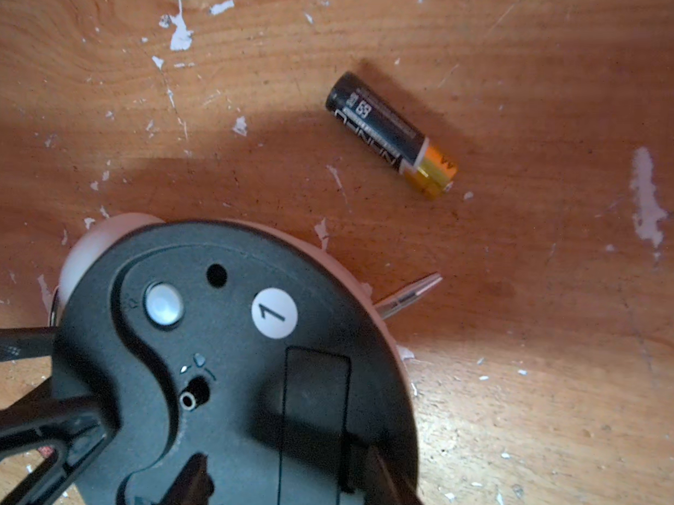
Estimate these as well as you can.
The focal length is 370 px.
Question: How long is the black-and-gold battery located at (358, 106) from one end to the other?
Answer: 4.9 cm, roughly.

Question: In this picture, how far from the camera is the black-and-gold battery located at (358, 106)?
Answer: It's roughly 12.1 cm from the lens.

